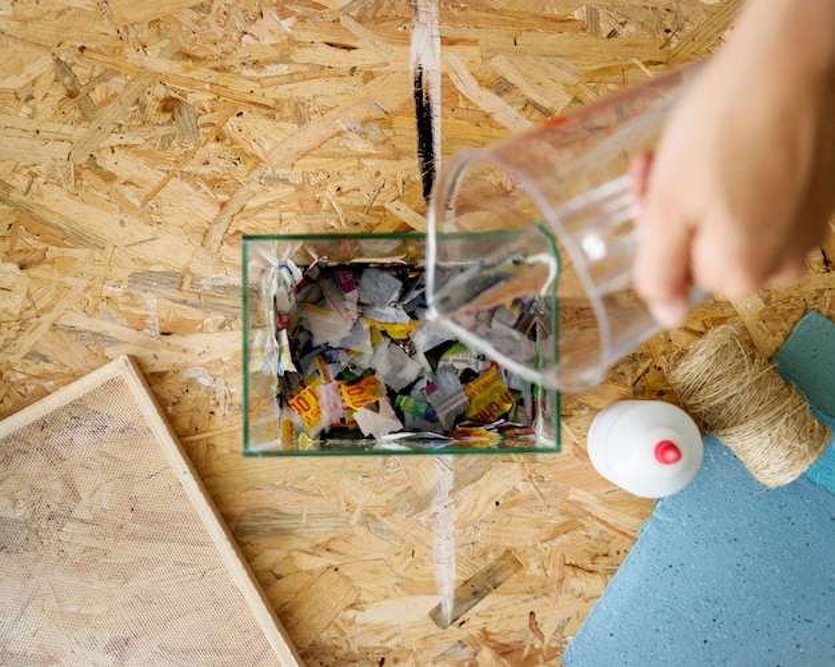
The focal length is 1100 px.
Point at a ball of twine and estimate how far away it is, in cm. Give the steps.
Position in the image: (748, 407)
Edge pixels: (692, 346), (807, 467)
Size in the image = sqrt((807 - 692)**2 + (467 - 346)**2) = 167 px
True size ~ 9.2 cm
Depth = focal length * true size / size in the image = 1100 * 9.2 / 167 = 60.6 cm
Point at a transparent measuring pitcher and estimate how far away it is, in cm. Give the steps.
Position in the image: (550, 239)
Edge pixels: (499, 362), (614, 95)
Size in the image = sqrt((614 - 499)**2 + (362 - 95)**2) = 291 px
True size ~ 14.1 cm
Depth = focal length * true size / size in the image = 1100 * 14.1 / 291 = 53.3 cm
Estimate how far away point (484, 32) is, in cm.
63.0
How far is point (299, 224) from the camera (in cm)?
63.1
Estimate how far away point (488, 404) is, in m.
0.618
